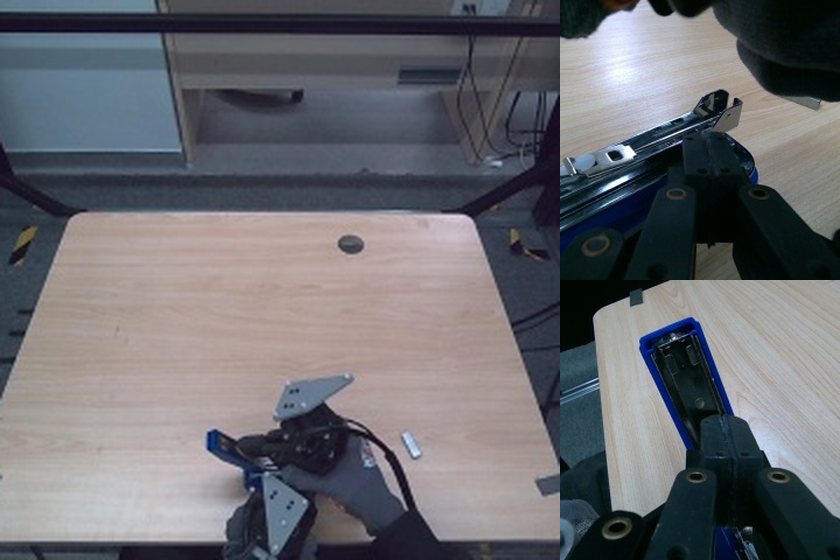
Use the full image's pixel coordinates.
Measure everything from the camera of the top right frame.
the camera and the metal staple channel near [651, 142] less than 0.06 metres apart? No
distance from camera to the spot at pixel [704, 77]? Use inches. Somewhere near 9.1 inches.
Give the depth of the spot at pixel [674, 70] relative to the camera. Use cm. Approximately 23.7 centimetres.
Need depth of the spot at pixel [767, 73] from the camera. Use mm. 69 millimetres from the camera.
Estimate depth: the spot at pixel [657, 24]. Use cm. It's roughly 35.7 centimetres from the lens.
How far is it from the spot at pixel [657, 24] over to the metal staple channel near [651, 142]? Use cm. The distance is about 31.7 centimetres.
